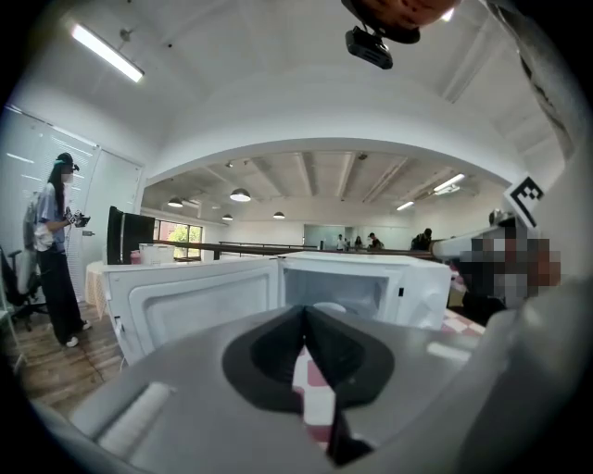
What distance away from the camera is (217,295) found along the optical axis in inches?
8.72

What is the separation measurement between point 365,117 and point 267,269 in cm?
183.3

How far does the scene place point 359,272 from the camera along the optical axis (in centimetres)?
31.6

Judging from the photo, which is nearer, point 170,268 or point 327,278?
point 170,268

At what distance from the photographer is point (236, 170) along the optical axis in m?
4.30

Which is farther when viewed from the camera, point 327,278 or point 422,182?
point 422,182

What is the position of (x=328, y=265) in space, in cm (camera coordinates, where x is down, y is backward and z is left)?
(7.3, -34.6, -7.7)

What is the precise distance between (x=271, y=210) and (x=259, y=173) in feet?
6.41

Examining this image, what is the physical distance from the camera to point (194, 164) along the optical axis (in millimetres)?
1645

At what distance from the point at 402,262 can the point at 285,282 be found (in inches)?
12.61

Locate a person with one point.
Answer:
[56,250]

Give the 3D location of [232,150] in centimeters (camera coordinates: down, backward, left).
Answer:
(-104.6, -144.5, 80.2)

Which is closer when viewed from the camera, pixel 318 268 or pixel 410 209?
pixel 318 268

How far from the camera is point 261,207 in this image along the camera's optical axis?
626.7cm

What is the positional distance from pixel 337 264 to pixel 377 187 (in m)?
5.50

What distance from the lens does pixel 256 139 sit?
1.37 metres

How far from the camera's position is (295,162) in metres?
4.13

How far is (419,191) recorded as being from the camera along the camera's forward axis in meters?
3.99
